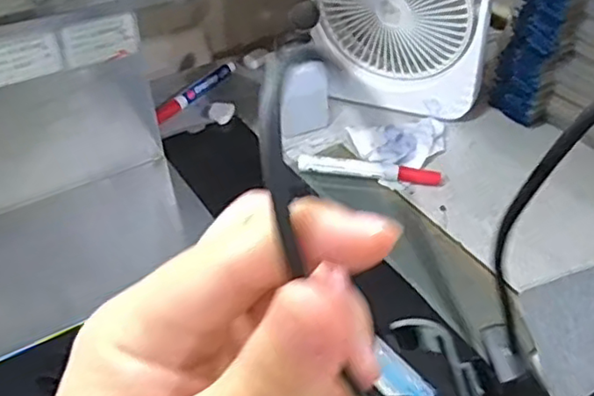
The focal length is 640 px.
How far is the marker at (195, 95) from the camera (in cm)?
73.5
